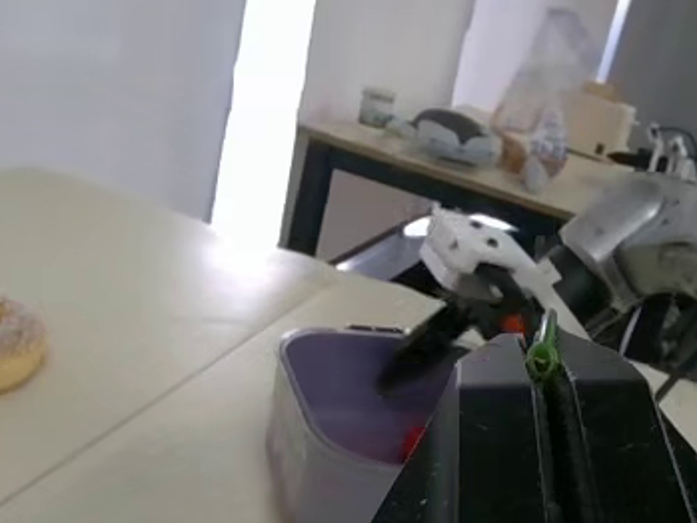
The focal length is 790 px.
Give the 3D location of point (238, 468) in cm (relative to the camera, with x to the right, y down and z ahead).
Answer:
(-6.2, 11.8, 45.7)

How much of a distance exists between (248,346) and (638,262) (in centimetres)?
30.5

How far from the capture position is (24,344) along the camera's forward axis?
49.8 centimetres

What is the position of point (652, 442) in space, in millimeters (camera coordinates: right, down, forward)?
(26, 16, 65)

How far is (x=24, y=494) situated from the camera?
1.344 feet

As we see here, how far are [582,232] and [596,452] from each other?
1.229 ft

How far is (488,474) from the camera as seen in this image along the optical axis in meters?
0.063

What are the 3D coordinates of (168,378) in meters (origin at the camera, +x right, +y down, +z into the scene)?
(-0.117, 0.077, 0.534)

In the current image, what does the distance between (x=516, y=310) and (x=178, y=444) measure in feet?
0.703

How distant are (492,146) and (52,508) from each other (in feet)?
3.845

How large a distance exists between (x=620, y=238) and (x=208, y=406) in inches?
10.83

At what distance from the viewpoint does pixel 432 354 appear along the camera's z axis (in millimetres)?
453

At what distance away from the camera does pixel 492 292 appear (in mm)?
403

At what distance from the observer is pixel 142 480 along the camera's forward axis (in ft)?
1.425

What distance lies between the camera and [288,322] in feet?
2.178

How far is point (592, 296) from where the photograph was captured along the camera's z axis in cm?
41.5

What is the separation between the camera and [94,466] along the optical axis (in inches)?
17.28
